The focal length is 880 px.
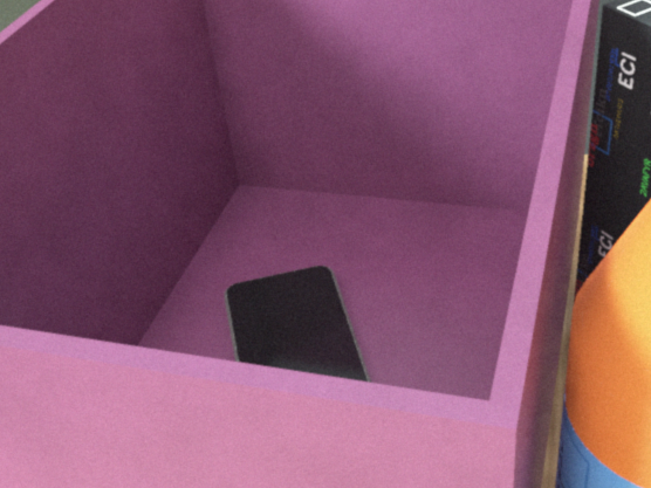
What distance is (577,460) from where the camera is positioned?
0.29 metres

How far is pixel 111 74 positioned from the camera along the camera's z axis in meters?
0.49

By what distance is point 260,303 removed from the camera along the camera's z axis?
1.830 feet

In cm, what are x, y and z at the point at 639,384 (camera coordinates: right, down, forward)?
(8.8, 3.9, 24.5)

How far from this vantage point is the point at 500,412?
0.671ft

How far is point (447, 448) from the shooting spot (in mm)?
212

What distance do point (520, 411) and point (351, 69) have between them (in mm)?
410

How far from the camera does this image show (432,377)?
505mm

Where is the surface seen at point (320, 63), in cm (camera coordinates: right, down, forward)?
(-0.4, -12.1, 59.1)

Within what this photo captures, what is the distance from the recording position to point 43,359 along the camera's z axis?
0.24 meters

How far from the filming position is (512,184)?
0.61m

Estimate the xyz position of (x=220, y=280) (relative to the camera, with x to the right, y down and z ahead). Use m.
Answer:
(-0.070, 0.024, 0.593)

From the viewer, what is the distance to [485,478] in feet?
0.70
